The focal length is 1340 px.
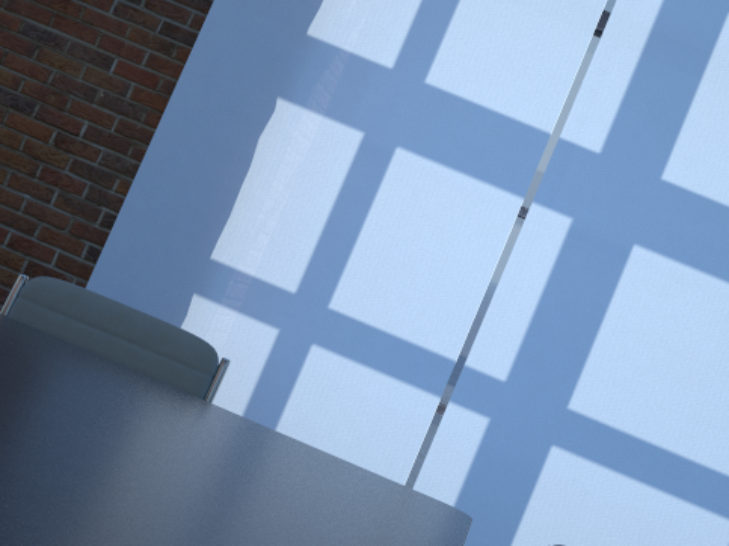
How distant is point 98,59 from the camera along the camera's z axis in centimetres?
498

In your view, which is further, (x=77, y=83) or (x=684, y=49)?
(x=77, y=83)

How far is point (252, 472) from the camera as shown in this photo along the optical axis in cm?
247

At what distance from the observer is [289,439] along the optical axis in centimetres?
308

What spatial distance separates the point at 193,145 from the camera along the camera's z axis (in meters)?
4.84

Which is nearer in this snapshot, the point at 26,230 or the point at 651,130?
the point at 651,130

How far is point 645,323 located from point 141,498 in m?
2.99

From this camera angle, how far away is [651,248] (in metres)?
4.62

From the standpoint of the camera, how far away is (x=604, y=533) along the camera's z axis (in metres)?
4.59

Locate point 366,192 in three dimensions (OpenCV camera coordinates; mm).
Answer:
(7, -287, 4757)

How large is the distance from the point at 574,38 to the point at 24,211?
6.82 feet

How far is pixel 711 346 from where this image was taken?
4.57m

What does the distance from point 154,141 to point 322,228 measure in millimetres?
681

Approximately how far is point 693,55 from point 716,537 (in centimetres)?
169

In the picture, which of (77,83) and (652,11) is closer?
(652,11)

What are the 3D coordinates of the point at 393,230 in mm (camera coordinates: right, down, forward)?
(102, -152, 4738)

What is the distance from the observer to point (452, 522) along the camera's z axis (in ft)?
9.28

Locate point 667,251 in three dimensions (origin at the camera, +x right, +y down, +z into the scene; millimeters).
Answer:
(1062, -75, 4613)

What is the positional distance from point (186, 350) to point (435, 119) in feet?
5.64

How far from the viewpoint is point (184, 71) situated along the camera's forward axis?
192 inches

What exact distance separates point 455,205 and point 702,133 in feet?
3.00
